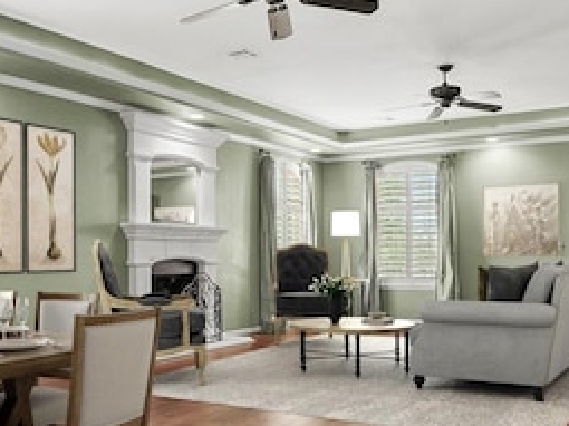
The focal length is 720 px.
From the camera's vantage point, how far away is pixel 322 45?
629 centimetres

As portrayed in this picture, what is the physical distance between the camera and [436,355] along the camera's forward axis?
5.41 meters

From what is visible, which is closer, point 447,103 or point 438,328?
point 438,328

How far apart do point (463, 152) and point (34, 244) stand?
6.48m

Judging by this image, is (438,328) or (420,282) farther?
(420,282)

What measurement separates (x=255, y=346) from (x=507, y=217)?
4224 mm

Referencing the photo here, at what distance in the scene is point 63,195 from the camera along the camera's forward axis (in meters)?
6.54

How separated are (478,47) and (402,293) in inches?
198

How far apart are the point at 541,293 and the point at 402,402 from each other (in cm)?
135

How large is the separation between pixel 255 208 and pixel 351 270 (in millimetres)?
2220

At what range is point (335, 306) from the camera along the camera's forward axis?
679cm

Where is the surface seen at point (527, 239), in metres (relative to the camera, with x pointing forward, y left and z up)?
(9.98, -3.24, -0.38)

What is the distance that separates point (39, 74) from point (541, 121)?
618 centimetres

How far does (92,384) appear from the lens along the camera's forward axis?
2220mm

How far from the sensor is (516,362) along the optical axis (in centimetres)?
512

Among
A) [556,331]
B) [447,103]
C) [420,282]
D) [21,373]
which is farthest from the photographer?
[420,282]

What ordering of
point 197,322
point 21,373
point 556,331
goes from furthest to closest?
point 197,322, point 556,331, point 21,373

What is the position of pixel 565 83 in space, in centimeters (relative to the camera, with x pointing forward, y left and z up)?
(786, -290, 133)

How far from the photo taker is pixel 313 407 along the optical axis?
4859 mm

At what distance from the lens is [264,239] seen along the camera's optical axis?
31.0 feet

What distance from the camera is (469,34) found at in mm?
6099

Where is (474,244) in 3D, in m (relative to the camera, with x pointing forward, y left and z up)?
(10.34, -2.63, -0.46)

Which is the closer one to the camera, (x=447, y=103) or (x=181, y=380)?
(x=181, y=380)
